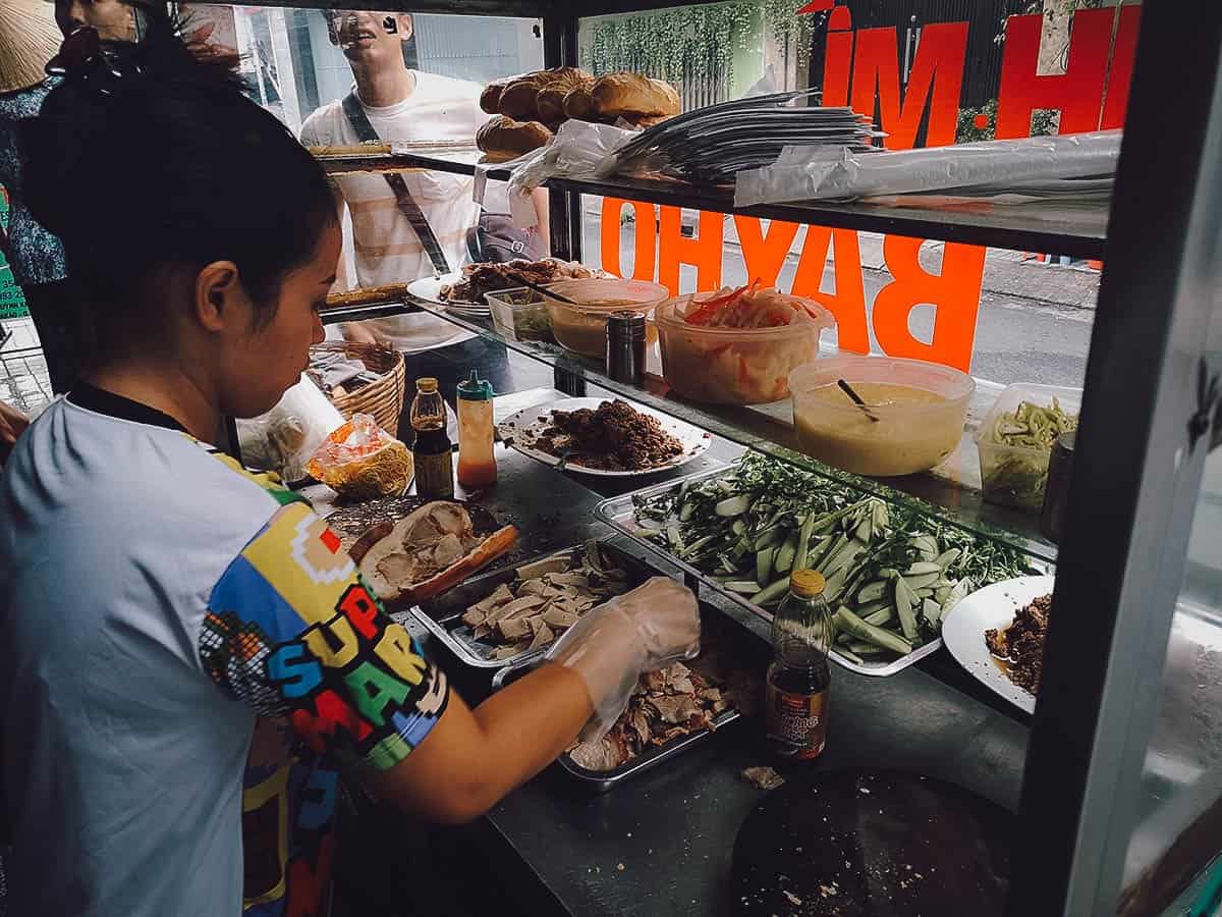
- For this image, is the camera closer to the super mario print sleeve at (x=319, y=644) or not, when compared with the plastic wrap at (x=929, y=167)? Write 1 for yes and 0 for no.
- 1
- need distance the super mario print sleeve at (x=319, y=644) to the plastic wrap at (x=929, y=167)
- Straight line: 505 millimetres.
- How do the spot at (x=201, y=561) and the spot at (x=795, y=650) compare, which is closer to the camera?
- The spot at (x=201, y=561), by the look of it.
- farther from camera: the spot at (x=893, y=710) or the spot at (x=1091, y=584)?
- I'd go with the spot at (x=893, y=710).
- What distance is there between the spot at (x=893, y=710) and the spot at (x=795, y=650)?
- ~135 millimetres
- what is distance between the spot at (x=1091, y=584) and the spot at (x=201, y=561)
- My estimate is 462 millimetres.
